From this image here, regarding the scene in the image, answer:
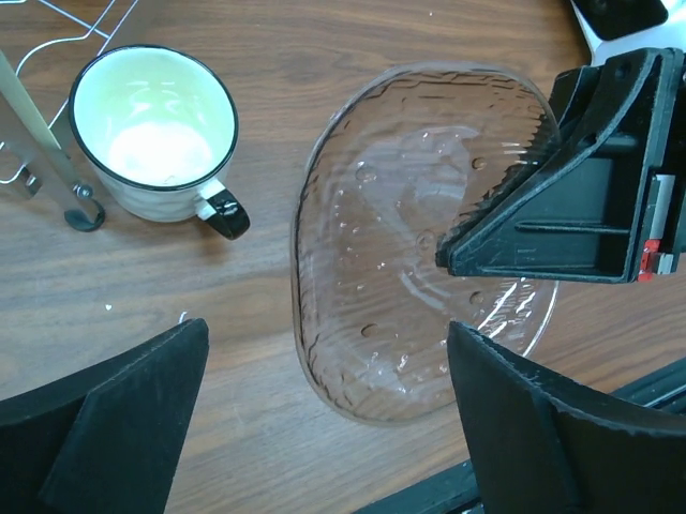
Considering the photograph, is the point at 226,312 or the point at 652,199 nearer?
the point at 652,199

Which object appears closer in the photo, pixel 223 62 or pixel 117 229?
pixel 117 229

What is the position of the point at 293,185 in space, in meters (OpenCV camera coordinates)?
(-0.048, -0.063, 0.351)

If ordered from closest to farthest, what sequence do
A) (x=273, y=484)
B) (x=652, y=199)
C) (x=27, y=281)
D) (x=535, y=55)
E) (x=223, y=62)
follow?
(x=652, y=199) < (x=27, y=281) < (x=273, y=484) < (x=223, y=62) < (x=535, y=55)

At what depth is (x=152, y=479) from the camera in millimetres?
106

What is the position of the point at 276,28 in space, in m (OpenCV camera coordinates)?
(-0.066, -0.207, 0.370)

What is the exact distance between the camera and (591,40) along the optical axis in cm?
48.5

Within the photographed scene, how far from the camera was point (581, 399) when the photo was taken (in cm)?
7.9

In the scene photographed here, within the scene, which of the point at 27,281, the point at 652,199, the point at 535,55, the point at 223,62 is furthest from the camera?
the point at 535,55

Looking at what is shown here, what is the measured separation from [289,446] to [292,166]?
0.22 m

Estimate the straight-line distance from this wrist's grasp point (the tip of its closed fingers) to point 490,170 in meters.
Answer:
0.10

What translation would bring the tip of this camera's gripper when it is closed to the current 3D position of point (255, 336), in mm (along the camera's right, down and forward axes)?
(-64, 34, 170)

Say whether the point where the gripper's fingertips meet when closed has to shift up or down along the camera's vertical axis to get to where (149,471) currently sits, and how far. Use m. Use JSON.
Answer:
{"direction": "down", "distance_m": 0.029}

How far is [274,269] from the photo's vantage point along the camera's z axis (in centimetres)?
33.2

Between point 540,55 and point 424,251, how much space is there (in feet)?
1.41

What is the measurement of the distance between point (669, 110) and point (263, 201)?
263mm

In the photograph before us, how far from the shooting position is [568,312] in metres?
0.43

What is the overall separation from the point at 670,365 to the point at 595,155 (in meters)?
0.43

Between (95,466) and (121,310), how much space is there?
235mm

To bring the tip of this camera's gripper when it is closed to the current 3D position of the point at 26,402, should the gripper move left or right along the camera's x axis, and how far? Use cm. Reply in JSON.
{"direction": "left", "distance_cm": 5.2}

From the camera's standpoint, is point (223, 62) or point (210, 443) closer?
point (210, 443)

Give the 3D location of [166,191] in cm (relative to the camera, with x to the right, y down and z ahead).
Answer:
(-10.3, -3.9, 23.3)

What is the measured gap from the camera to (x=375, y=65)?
1.319 feet

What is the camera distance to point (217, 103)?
26.1 cm

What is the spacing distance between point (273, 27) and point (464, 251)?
29.9cm

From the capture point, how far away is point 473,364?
119 millimetres

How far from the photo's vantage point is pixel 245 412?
306mm
